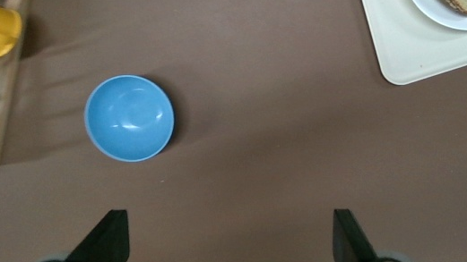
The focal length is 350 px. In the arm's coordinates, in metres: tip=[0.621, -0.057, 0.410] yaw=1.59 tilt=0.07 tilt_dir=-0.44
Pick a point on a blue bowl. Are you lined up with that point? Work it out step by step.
Blue bowl: at (128, 115)
Where the gripper would land: (254, 87)
Error right in the picture: about -0.205 m
Error up in the picture: about -0.039 m
Picture right, in the arm's axes = (cos(yaw), sin(yaw)) = (cos(1.59), sin(1.59)) = (-0.019, 1.000)
Picture up, in the arm's axes = (-sin(yaw), cos(yaw)) = (-1.000, -0.019)
Move = error right * picture right + error up * picture up = -0.205 * (-0.019, 1.000) + (-0.039) * (-1.000, -0.019) = (0.043, -0.204) m
New position = tip + move = (0.621, -0.057) + (0.043, -0.204) = (0.664, -0.261) m
Length of the move = sqrt(0.043^2 + (-0.204)^2) = 0.208 m
Lined up (within 0.02 m)? 0.208 >= 0.02, so no
